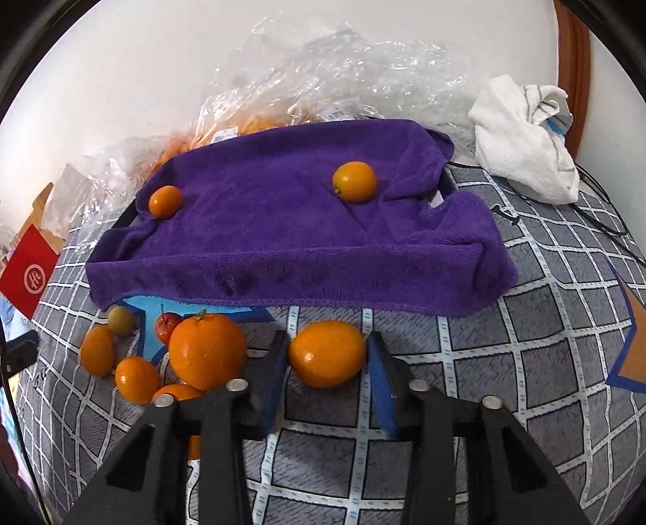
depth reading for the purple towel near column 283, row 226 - 18.6 centimeters.
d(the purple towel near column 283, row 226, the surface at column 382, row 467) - 17.0 centimeters.
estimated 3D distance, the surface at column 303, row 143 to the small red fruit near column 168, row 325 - 23.4 centimeters.
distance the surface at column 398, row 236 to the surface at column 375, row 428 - 11.7 centimeters.
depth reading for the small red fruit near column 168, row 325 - 13.0 centimeters.
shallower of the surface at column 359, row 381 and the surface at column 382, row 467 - The surface at column 382, row 467.
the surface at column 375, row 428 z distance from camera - 9.7 centimeters.
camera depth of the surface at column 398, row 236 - 16.0 centimeters.
